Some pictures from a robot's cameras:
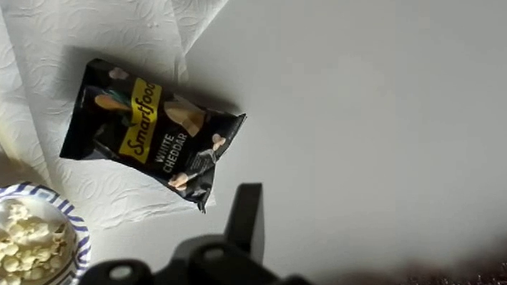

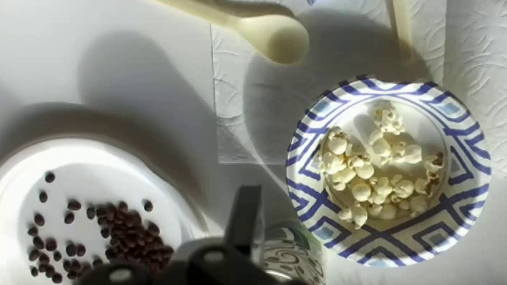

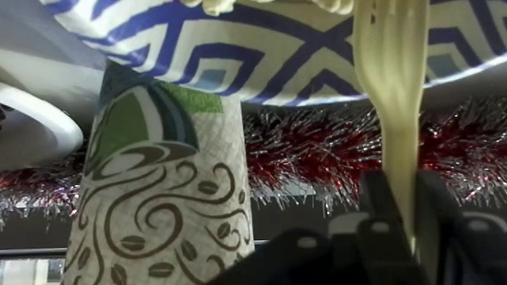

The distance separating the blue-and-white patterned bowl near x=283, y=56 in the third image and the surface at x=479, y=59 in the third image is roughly 7.2 cm.
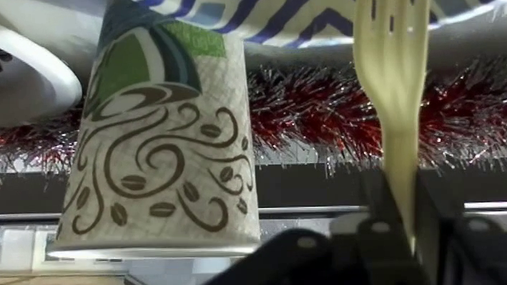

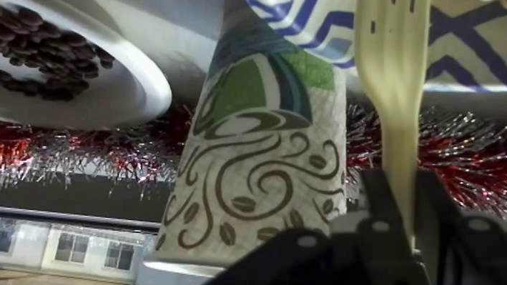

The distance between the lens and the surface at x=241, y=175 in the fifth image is 19.7 cm.
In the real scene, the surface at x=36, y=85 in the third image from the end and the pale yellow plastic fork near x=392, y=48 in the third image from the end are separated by 20.7 cm, point to point.
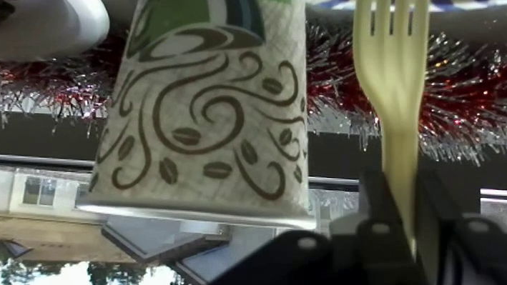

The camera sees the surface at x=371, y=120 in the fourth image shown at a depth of 31.2 cm.
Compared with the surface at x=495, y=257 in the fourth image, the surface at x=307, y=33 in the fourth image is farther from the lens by 9.2 cm.
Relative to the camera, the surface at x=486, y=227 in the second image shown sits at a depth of 40.5 cm.
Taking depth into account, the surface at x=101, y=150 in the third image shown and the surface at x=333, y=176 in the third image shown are 16.0 cm apart.
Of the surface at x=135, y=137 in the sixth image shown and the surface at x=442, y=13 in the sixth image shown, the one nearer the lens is the surface at x=135, y=137 in the sixth image shown.
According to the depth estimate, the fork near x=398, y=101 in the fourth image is 15.7 cm from the camera.
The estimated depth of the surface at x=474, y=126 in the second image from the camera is 35.0 cm.
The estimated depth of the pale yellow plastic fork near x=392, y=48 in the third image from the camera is 15.9 cm.
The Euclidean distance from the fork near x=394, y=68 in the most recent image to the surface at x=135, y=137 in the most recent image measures 8.5 cm.
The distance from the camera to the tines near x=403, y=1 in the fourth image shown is 15.9 cm.
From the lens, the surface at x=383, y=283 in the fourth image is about 9.5 cm away.
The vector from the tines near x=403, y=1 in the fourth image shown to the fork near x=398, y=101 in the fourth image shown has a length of 3.2 cm.
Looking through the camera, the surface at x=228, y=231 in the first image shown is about 13.0 cm away.
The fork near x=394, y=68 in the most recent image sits 16.3 cm from the camera.
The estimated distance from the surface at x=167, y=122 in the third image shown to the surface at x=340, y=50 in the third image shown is 7.4 cm.
